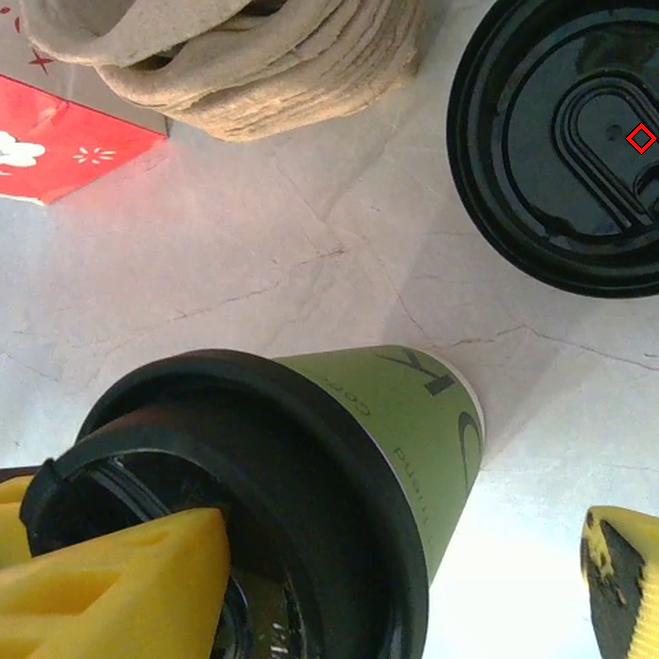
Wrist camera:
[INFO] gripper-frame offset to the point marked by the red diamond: Right by 6.8 centimetres / up by 5.5 centimetres / forward by 9.2 centimetres.
